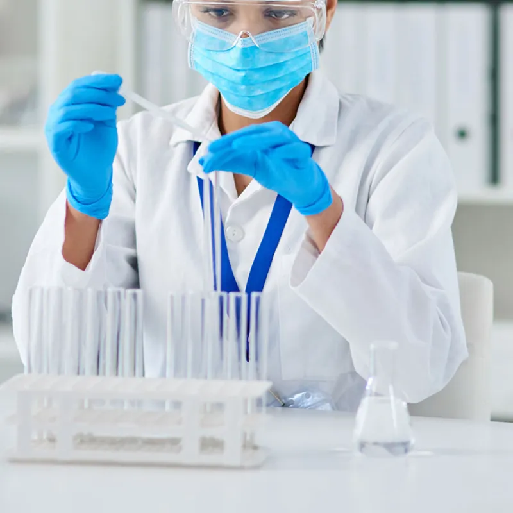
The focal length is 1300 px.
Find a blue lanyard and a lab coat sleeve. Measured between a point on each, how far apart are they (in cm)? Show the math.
Blue lanyard: at (262, 251), depth: about 145.6 cm
Lab coat sleeve: at (395, 268), depth: about 132.5 cm
Difference in the image plane: about 13.5 cm
Depth difference = 145.6 - 132.5 = 13.1 cm
Total distance = sqrt(difference in the image plane^2 + depth difference^2) = sqrt(13.5^2 + 13.1^2) = 18.8 cm
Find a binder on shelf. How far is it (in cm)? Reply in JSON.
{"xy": [416, 59], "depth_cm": 219.2}
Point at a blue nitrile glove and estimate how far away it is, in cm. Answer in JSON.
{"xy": [86, 140], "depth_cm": 129.3}
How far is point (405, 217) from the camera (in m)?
1.433
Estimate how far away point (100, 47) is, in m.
2.280
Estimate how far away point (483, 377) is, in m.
1.475
